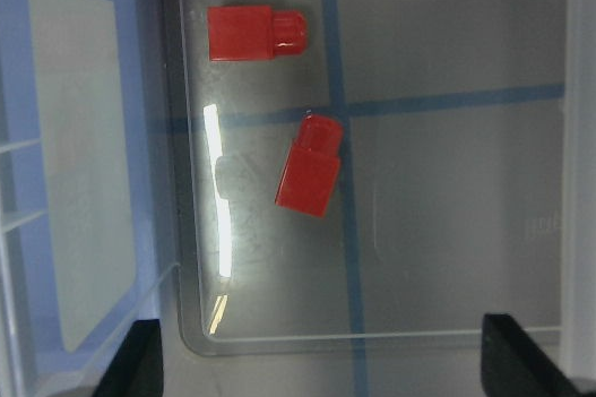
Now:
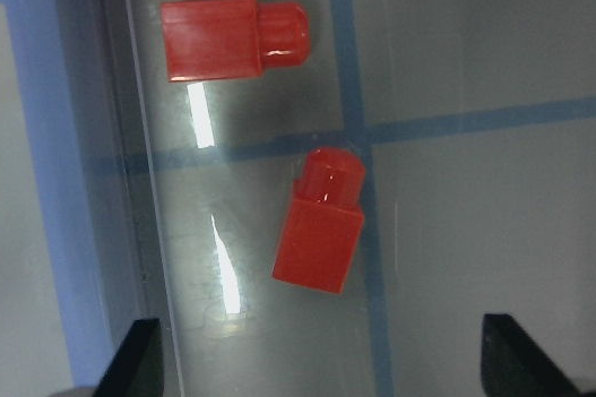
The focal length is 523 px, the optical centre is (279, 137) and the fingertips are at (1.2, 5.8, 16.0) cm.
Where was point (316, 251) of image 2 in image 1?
[307, 185]
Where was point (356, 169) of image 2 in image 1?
[337, 128]
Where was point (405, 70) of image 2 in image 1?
[374, 64]
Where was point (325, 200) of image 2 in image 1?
[313, 149]
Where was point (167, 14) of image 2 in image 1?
[211, 14]
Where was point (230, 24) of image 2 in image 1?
[252, 23]
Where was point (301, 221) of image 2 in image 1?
[297, 163]
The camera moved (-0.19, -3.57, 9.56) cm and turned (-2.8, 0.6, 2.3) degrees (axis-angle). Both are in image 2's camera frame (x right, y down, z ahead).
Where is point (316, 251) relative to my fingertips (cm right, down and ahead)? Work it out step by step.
In image 1: (307, 185)
Lens distortion: small
Without the rotation = (307, 185) rotated by (2.8, -0.6, -2.3) degrees = (303, 158)
Disparity in y = 158 - 251 = -93 px
Pixels from centre = 158 - 137 = 21 px
Depth = (focal length · move down - pixels from centre · move ahead) / disparity = (523 · (-3.57) - 21 · 9.56) / (-93) = (-1867.11 - 200.76) / (-93) = -2067.87 / (-93) = 22.2 cm
Right of the camera = (x - centre x) · depth / focal length = (316 - 279) · 22.2 / 523 = 1.6 cm
Down from the camera = (y - centre y) · depth / focal length = (251 - 137) · 22.2 / 523 = 4.8 cm
From the fingertips = (right, down, depth) - fingertips = (1.6, 4.8, 22.2) - (1.2, 5.8, 16.0) = (0.4, -1.0, 6.2) cm
Between the fingers? no
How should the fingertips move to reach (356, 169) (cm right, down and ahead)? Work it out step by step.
In image 1: (337, 128)
Lens distortion: small
Without the rotation = (337, 128) rotated by (2.8, -0.6, -2.3) degrees = (331, 100)
Disparity in y = 100 - 169 = -69 px
Pixels from centre = 100 - 137 = -37 px
Depth = (focal length · move down - pixels from centre · move ahead) / disparity = (523 · (-3.57) - (-37) · 9.56) / (-69) = (-1867.11 - (-353.72)) / (-69) = -1513.39 / (-69) = 21.9 cm
Right of the camera = (x - centre x) · depth / focal length = (356 - 279) · 21.9 / 523 = 3.2 cm
Down from the camera = (y - centre y) · depth / focal length = (169 - 137) · 21.9 / 523 = 1.3 cm
From the fingertips = (right, down, depth) - fingertips = (3.2, 1.3, 21.9) - (1.2, 5.8, 16.0) = (2.0, -4.5, 5.9) cm
Between the fingers? no
